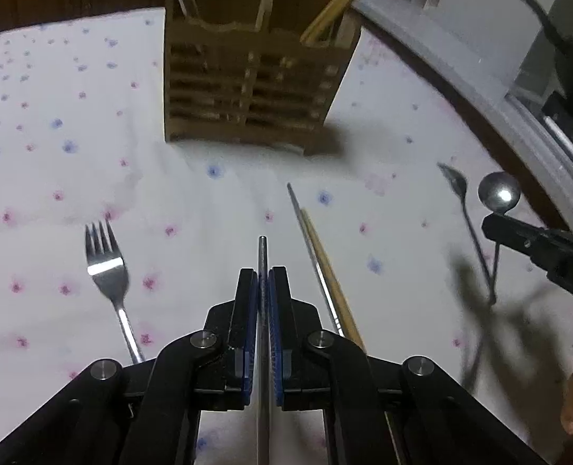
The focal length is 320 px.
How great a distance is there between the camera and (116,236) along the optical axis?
204 mm

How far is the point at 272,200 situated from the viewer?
10.30 inches

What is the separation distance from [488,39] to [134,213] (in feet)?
3.019

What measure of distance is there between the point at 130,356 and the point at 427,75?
0.628 m

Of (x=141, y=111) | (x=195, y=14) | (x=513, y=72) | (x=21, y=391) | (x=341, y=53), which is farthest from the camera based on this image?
(x=513, y=72)

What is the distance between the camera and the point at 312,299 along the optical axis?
0.222m

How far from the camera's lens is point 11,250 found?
169 millimetres

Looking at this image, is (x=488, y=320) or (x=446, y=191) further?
(x=446, y=191)

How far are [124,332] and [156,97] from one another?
9.41 inches

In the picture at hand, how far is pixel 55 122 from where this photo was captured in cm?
24.0

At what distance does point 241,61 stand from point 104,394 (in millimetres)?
229

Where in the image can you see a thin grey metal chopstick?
[263, 254]

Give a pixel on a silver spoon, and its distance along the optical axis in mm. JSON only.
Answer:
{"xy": [499, 192], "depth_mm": 203}

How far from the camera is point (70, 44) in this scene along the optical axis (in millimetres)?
315

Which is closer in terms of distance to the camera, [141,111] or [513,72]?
[141,111]

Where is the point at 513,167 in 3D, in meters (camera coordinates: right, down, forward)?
(0.371, -0.092, 0.426)

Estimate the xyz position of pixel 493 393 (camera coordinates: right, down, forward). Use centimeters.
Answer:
(17.7, 14.1, 21.0)

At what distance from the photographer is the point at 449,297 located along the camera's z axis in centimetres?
25.5

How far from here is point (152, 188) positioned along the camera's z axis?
23.4cm
